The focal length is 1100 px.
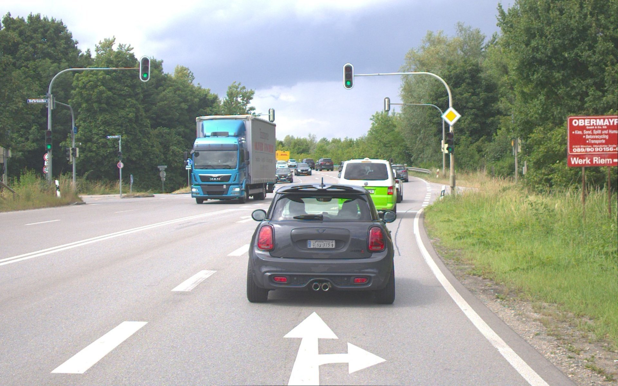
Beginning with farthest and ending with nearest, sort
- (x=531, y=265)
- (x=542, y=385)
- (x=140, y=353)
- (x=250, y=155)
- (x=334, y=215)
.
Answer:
(x=250, y=155)
(x=531, y=265)
(x=334, y=215)
(x=140, y=353)
(x=542, y=385)

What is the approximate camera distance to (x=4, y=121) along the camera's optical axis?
48721 mm

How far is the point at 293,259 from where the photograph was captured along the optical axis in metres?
12.2

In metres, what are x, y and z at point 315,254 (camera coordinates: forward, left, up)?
(12.14, -0.09, -0.72)

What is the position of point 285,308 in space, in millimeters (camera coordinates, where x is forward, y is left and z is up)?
(12545, 249, -1350)

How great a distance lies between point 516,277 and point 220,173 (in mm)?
34087

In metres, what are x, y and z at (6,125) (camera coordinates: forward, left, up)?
(48.87, 13.32, 2.78)

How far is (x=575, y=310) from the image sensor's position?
1240cm

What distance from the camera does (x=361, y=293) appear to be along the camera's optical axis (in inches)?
473

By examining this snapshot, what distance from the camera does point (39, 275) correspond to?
16.2 m

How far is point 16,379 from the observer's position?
318 inches

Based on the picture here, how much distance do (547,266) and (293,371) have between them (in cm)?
848

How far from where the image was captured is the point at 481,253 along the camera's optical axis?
66.4 ft

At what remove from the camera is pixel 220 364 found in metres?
8.92

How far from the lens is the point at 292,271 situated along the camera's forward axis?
12149 millimetres

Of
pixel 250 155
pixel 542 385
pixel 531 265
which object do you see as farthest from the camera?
pixel 250 155

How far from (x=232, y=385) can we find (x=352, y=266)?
423 cm

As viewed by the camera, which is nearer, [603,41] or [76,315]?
[76,315]

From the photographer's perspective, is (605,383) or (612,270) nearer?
(605,383)

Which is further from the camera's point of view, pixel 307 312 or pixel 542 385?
pixel 307 312

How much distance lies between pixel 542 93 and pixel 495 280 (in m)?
27.8

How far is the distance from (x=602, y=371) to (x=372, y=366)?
5.94 feet

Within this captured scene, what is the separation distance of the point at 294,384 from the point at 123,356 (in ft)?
5.67
